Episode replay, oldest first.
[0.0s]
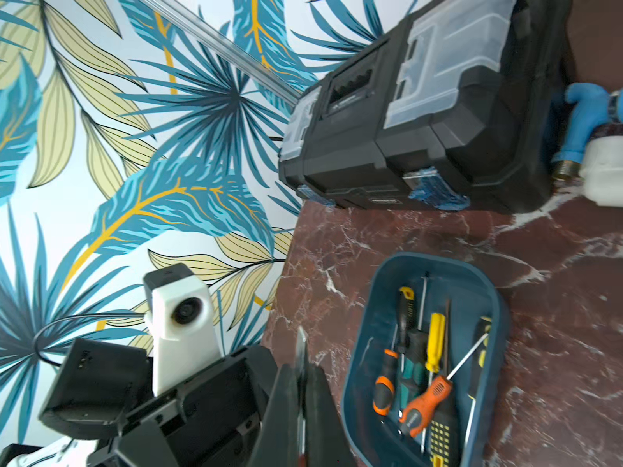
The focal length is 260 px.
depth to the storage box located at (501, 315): 26 centimetres
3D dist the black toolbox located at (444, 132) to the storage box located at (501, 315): 17 centimetres
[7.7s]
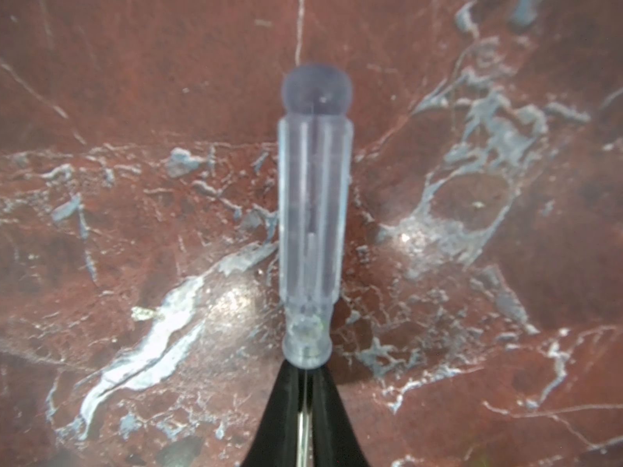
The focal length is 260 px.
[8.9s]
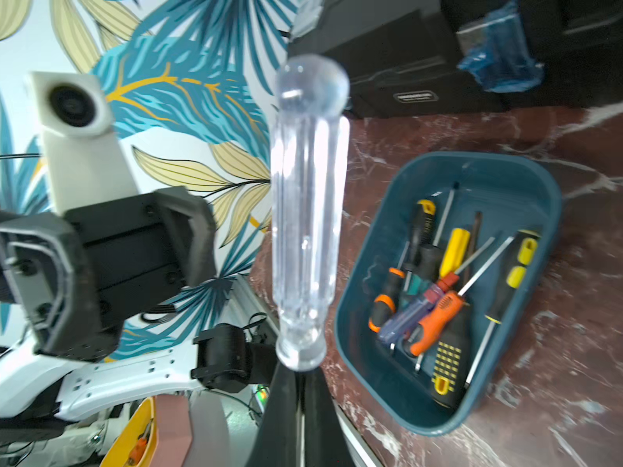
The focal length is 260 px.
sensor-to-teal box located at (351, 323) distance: 34 centimetres
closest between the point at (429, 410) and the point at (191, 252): The point at (191, 252)
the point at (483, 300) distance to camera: 27 centimetres
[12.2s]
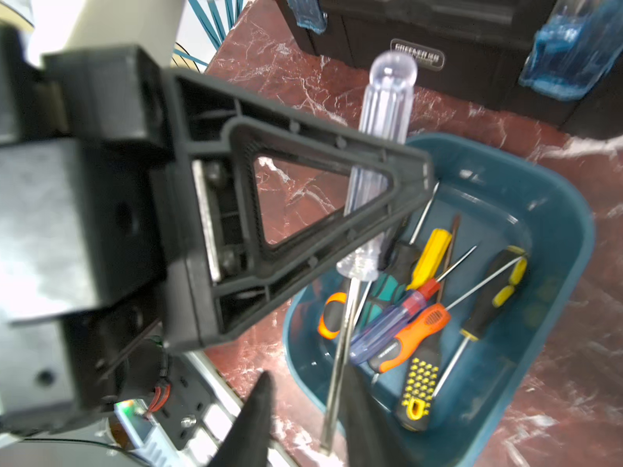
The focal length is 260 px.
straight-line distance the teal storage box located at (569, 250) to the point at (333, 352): 21 centimetres
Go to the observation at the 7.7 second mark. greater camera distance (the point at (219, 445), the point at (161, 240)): The point at (219, 445)
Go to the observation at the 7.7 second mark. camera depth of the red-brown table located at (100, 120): 7 centimetres
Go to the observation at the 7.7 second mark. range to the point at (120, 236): 8 centimetres
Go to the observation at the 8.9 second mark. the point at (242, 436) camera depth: 51 centimetres
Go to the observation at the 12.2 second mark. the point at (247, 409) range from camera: 8 centimetres
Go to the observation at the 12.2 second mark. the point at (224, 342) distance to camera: 7 centimetres
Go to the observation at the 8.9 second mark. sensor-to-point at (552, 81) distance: 23 centimetres
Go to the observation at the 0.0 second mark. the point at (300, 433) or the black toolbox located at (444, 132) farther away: The black toolbox located at (444, 132)
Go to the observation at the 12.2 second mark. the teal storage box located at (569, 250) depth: 20 centimetres
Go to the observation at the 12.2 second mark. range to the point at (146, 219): 6 centimetres
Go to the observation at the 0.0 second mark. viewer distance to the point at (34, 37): 49 centimetres
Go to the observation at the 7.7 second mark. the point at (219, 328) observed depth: 9 centimetres
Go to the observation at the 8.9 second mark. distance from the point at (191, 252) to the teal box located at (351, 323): 24 centimetres
